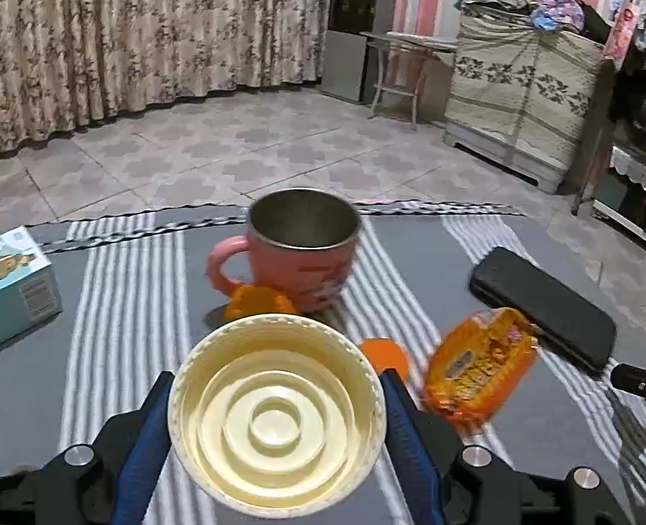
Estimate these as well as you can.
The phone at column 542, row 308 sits 310 mm from the camera.
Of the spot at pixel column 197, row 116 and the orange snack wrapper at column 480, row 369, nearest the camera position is the orange snack wrapper at column 480, row 369.
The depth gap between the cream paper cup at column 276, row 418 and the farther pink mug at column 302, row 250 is 135 mm.
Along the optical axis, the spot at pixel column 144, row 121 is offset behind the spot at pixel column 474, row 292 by 1665 mm.
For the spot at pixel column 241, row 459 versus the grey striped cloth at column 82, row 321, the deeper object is the grey striped cloth at column 82, row 321.
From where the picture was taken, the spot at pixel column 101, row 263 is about 304 mm away.
